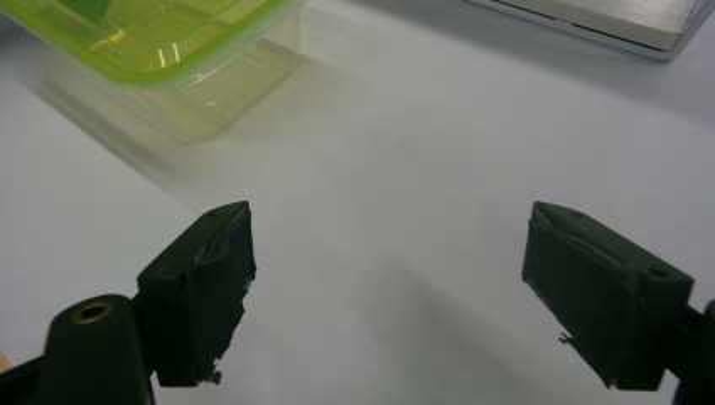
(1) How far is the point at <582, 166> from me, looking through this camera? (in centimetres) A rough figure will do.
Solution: That's 17 centimetres.
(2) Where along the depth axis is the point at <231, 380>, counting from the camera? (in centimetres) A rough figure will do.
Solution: 13 centimetres from the camera.
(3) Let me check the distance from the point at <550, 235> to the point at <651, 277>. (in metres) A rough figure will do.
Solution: My estimate is 0.02 metres.
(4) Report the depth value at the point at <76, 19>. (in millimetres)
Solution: Roughly 185 millimetres.
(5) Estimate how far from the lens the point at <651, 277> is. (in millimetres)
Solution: It's 61 millimetres away.
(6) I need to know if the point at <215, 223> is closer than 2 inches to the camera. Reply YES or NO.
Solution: NO.
